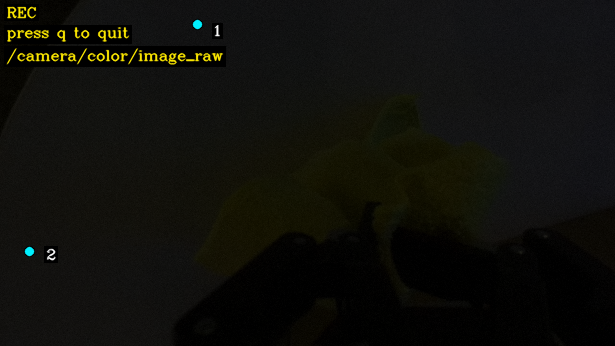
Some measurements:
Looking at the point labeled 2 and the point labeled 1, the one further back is the point labeled 2.
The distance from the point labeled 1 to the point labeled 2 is 11.2 inches.
